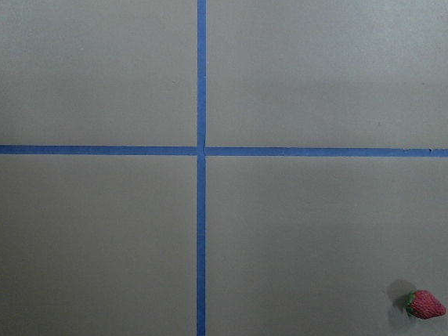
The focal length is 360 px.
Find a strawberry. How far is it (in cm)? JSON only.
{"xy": [422, 305], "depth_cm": 38.4}
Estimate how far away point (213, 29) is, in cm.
41.4
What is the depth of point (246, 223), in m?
0.408
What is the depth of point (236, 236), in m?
0.407
